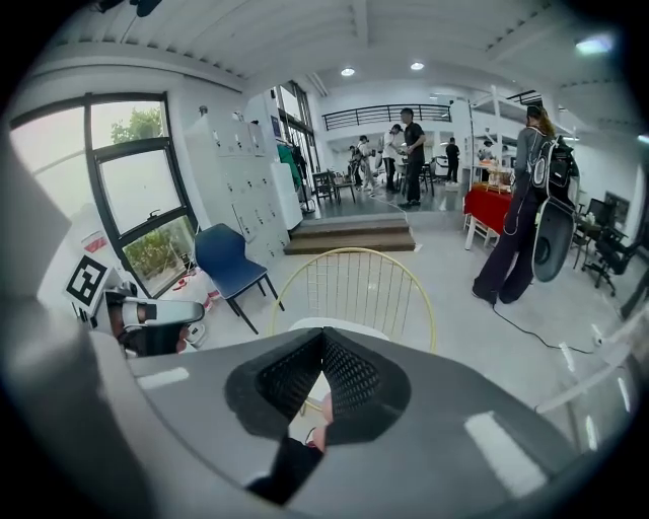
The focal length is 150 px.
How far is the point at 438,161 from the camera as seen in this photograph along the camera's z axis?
390.7cm

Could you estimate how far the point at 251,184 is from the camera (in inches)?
61.59

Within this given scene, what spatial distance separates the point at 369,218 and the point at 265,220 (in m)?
1.538

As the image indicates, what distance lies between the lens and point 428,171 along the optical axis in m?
2.959

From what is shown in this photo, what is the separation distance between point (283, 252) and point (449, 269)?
2.099 metres

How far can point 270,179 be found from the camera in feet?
6.194

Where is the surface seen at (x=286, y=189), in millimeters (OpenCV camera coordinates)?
(-592, -1005, 2213)

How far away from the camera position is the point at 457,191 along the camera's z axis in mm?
3129

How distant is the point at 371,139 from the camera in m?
4.316

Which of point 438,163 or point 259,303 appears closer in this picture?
point 259,303

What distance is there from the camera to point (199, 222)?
4.976 feet

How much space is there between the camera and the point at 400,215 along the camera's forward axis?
86.03 inches

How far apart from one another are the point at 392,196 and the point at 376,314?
3.015m

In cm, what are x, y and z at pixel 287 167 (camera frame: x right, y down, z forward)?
(-59.5, -137.5, 220.8)

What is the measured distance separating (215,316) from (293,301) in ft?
2.738

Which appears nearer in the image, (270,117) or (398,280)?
(398,280)

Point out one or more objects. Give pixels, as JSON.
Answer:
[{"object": "chair", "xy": [355, 284]}, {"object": "cushion", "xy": [343, 326]}]

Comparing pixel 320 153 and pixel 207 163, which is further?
pixel 320 153
